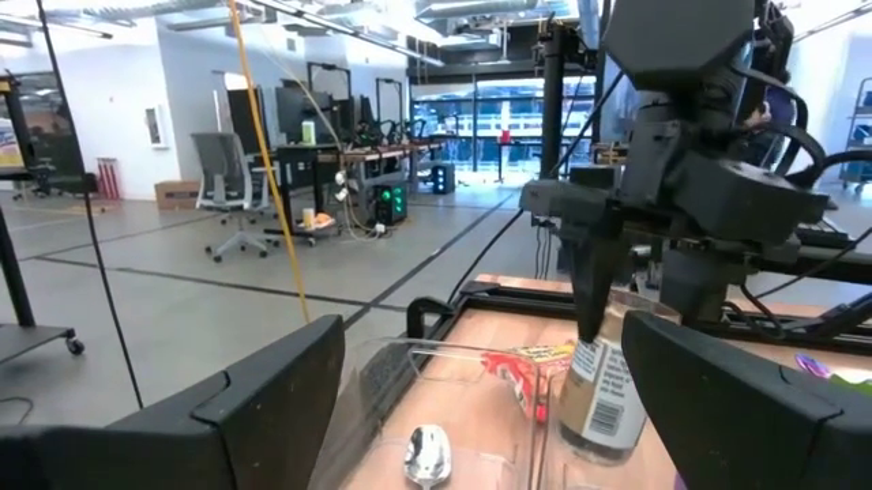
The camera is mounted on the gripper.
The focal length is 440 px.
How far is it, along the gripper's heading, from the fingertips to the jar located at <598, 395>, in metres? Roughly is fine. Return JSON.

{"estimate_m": 0.14}

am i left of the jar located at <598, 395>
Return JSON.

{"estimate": true}

